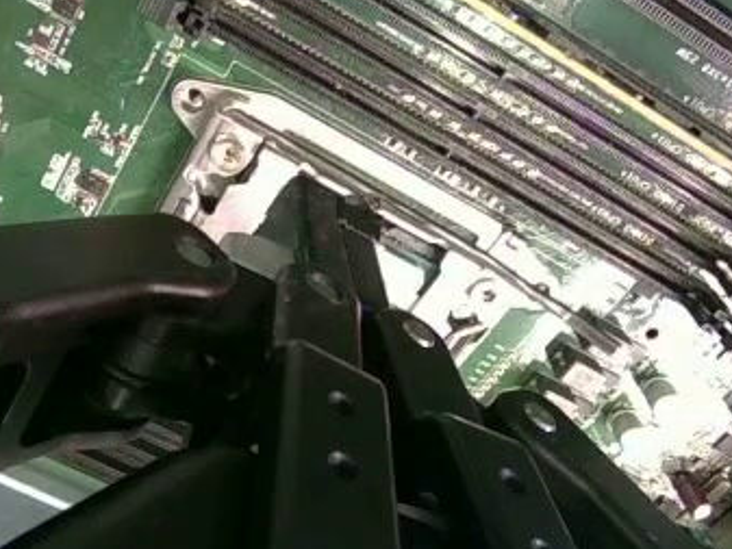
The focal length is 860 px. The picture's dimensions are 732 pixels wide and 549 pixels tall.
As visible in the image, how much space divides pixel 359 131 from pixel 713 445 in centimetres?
13.2

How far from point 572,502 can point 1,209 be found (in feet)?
0.483

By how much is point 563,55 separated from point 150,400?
12.0cm

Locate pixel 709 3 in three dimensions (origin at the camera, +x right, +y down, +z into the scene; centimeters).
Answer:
(6.5, -5.2, 17.3)

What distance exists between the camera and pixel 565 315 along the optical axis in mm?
218

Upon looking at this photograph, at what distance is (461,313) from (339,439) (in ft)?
0.423

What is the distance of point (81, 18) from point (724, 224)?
0.148 meters

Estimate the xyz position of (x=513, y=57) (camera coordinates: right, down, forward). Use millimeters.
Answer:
(30, -45, 183)

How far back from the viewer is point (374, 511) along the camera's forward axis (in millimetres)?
80

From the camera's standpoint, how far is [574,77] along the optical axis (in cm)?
18.6

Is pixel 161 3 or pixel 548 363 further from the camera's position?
pixel 548 363

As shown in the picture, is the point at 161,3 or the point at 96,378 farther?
the point at 161,3

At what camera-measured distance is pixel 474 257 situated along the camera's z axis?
0.205 meters

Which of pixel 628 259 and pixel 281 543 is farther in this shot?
pixel 628 259

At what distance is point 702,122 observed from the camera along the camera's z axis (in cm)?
19.2

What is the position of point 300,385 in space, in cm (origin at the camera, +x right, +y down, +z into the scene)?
(-0.7, 1.2, 9.2)

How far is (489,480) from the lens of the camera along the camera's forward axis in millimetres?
94

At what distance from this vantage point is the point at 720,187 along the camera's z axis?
0.653 feet

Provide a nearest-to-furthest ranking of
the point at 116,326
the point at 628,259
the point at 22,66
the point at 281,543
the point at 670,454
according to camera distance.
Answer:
1. the point at 281,543
2. the point at 116,326
3. the point at 22,66
4. the point at 628,259
5. the point at 670,454

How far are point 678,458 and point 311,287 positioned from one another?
161 millimetres

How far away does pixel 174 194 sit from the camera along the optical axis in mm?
191

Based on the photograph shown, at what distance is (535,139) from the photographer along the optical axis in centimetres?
19.2

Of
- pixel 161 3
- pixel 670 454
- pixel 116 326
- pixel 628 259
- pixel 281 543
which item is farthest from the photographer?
pixel 670 454
